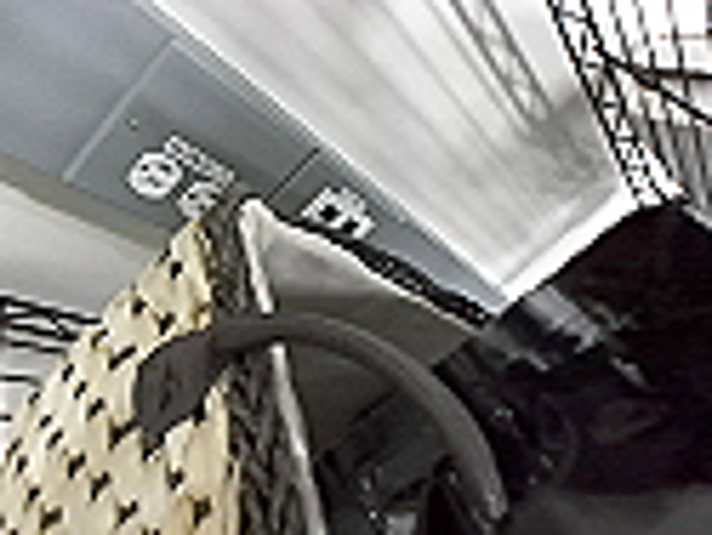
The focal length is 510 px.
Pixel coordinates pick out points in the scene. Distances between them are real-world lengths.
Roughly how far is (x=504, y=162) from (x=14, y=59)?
0.439m

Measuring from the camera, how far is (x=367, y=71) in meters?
0.418

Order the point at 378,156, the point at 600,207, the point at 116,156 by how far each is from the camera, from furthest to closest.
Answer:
the point at 600,207 > the point at 378,156 > the point at 116,156

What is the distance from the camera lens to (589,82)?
48.1 centimetres

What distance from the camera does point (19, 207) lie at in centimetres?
38.1

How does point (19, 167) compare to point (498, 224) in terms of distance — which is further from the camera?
point (498, 224)

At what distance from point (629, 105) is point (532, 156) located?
0.106 meters

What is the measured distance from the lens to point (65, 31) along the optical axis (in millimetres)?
284

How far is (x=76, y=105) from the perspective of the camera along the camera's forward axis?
1.018 ft

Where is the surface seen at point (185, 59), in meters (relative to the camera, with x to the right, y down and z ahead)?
(-0.104, -0.127, 0.316)

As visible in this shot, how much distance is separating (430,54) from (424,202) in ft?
0.525

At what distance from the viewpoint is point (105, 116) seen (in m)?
0.321

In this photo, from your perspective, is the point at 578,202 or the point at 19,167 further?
the point at 578,202

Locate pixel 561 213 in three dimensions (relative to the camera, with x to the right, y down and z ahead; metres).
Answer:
(0.266, -0.070, 0.657)

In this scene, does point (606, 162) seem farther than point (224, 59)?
Yes

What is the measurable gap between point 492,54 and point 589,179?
257 mm

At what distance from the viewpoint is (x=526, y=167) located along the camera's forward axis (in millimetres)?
572

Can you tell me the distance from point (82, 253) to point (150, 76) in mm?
184

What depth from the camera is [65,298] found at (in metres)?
0.454

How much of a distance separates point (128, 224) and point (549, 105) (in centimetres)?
41.8

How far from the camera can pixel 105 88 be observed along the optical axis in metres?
0.310

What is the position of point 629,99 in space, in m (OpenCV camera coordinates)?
(0.265, -0.163, 0.491)

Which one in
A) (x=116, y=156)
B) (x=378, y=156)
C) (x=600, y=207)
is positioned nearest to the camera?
(x=116, y=156)
